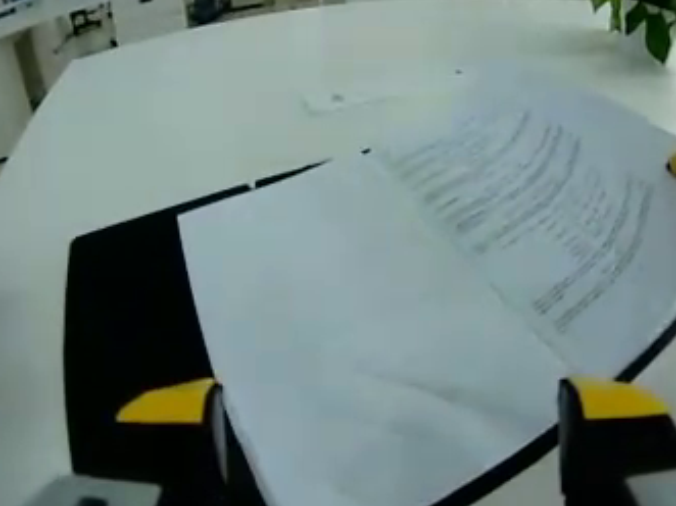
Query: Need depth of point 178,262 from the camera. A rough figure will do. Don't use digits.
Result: thirty-three centimetres
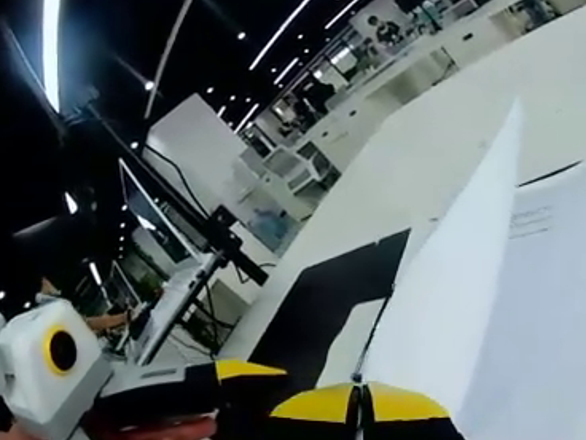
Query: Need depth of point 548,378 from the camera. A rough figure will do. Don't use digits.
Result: twelve centimetres
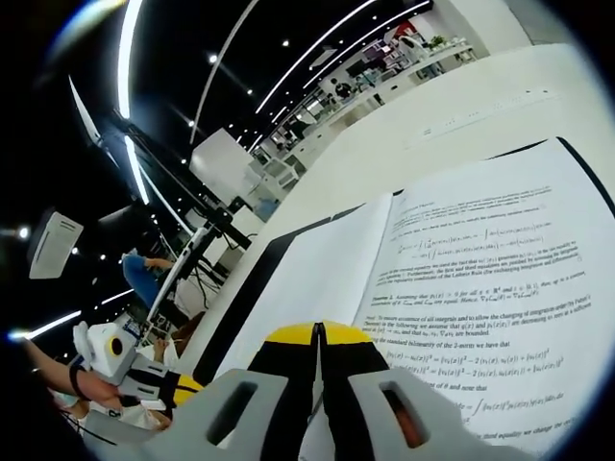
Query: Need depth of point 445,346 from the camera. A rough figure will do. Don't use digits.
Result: seven centimetres
